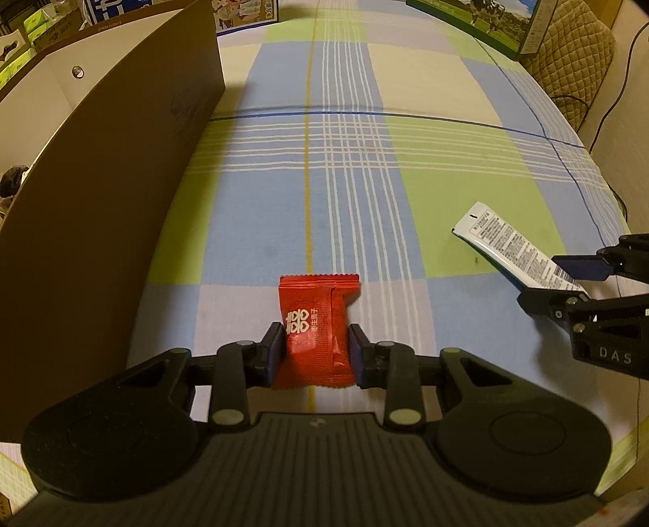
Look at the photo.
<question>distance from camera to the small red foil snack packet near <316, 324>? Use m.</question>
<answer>Roughly 0.147 m from the viewpoint.</answer>
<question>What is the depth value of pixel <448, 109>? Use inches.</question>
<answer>Pixel <448, 109> sits about 10.6 in away.</answer>
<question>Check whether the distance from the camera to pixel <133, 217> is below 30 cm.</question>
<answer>yes</answer>
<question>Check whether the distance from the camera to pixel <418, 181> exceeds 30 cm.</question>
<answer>no</answer>
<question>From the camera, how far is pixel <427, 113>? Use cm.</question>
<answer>Approximately 26.2 cm.</answer>
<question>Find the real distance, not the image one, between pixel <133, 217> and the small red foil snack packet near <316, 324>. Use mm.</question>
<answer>About 123 mm, straight-line.</answer>
